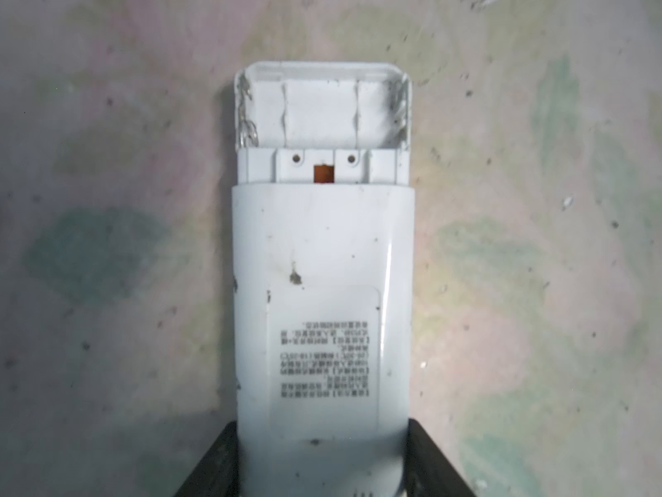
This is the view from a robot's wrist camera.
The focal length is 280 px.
[INFO] point (165, 25) camera depth: 9.8 cm
[INFO] the white remote control at (321, 276) camera depth: 7.8 cm
[INFO] point (417, 425) camera depth: 8.5 cm
[INFO] point (111, 63) camera depth: 9.5 cm
[INFO] point (86, 326) camera depth: 8.8 cm
